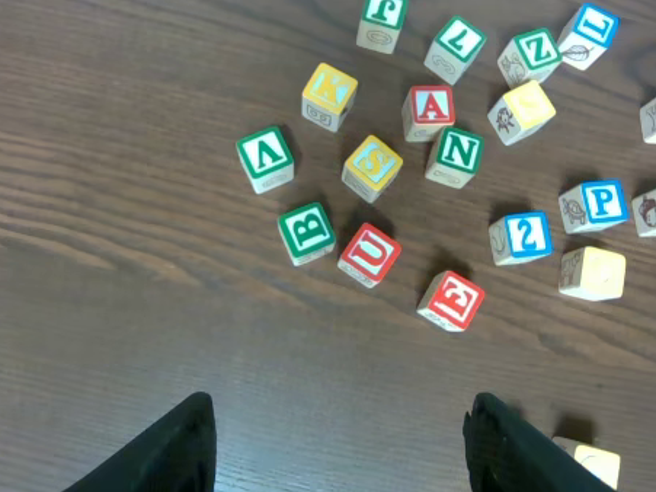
- How far is the yellow-faced cube at (592, 267) from the end effector fingertips? (Unit: inches) Just the number.
= 11.1
- Tell me the sideways distance I'd have to cover to line up with the red-edged block at (373, 251). (Unit: inches) Just the number. Positive means right.
= 0.9
- left or right of the jaws: the red-lettered cube at (428, 112)
= right
- How far are the fingers' ends from the yellow-topped cube at (328, 95)? (Unit: inches) Just the number.
= 10.6
